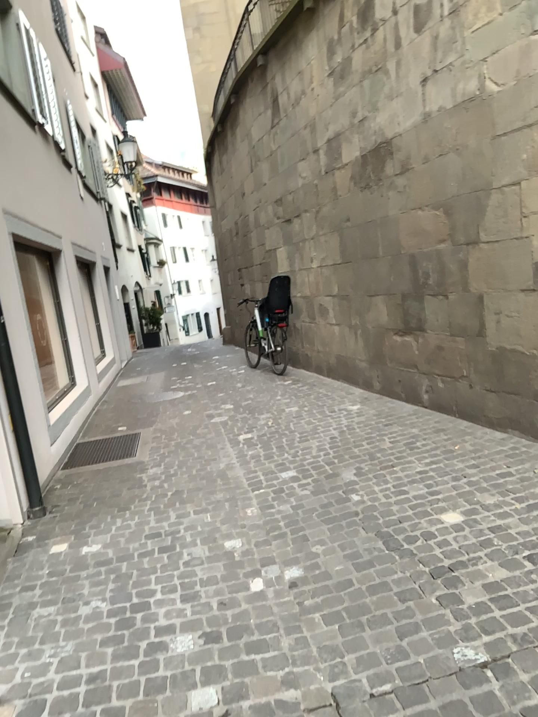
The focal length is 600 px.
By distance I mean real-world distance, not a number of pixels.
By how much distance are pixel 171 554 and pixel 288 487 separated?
1.03 meters

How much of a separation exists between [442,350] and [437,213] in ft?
3.56

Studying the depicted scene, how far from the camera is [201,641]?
2.46m

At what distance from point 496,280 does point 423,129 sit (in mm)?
1469

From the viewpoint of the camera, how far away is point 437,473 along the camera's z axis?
3.77m

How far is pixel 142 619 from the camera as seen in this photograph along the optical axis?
2.66 meters

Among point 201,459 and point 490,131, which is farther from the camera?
point 201,459

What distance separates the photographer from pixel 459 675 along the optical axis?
6.82 ft

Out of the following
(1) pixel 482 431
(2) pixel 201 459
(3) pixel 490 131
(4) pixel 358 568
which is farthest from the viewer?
(2) pixel 201 459

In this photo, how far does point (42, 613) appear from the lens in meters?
2.82

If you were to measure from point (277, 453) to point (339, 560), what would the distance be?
185 cm

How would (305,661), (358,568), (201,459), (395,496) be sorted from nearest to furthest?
1. (305,661)
2. (358,568)
3. (395,496)
4. (201,459)

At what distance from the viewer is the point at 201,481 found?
4.39 metres

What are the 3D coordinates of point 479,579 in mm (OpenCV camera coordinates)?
(898, 960, 2584)

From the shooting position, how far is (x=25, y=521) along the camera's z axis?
4.02 metres

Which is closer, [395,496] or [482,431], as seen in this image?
[395,496]

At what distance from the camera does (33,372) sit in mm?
4820

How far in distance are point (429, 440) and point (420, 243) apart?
5.15 feet

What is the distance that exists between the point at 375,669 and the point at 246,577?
90 centimetres

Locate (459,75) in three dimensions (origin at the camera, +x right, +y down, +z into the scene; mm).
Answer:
(1341, -1988, 4258)

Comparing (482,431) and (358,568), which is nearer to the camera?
(358,568)

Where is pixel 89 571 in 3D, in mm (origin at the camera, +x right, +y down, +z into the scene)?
(-952, 1135, 3176)

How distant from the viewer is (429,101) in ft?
15.4
